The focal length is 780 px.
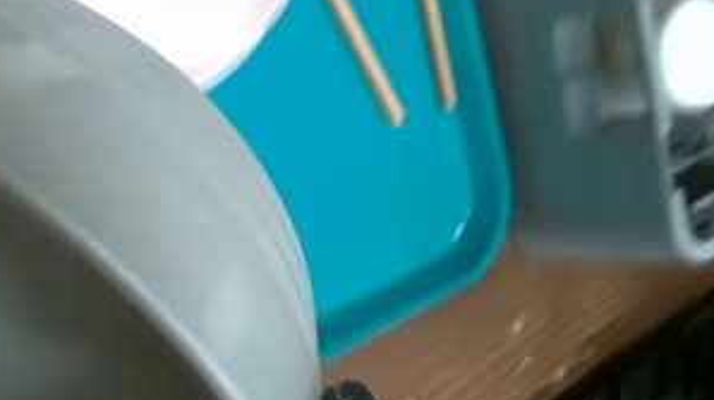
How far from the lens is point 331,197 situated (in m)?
0.381

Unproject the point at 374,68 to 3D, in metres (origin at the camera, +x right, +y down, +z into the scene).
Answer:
(0.009, -0.067, 0.390)

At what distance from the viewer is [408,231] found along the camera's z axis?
0.412 meters

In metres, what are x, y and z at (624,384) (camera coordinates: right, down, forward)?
(0.164, 0.113, 0.498)

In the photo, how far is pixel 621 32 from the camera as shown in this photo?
1.235 ft

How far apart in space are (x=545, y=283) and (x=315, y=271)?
17.1 cm

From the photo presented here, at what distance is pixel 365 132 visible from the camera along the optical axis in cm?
39.2

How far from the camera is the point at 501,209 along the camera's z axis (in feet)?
1.423

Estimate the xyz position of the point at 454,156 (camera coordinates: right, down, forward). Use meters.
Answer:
(0.052, -0.024, 0.429)

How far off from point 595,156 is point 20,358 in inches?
13.03

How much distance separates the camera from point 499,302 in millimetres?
458

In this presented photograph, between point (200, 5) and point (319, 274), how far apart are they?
14.5 centimetres

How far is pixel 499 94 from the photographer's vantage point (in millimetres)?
438

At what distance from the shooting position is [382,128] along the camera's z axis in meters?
0.398

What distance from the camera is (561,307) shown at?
49.2 centimetres
